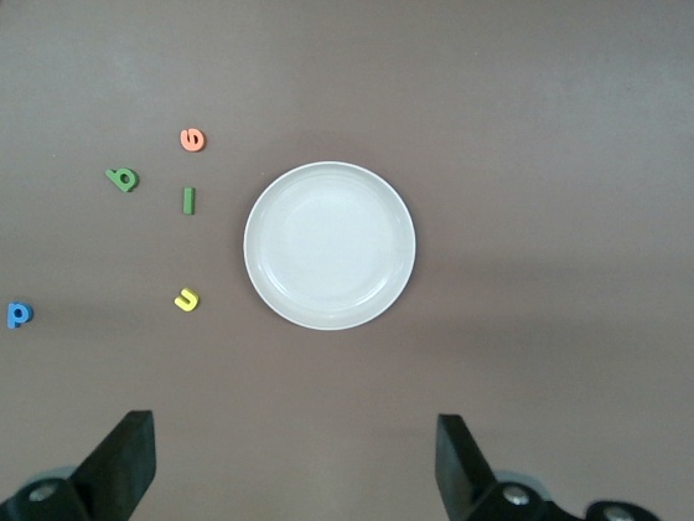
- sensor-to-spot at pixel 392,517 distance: 0.664 m.
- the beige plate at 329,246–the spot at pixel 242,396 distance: 0.228 m.
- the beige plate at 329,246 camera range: 0.576 m.
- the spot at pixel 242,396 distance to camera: 0.619 m.
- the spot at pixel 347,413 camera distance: 0.628 m.
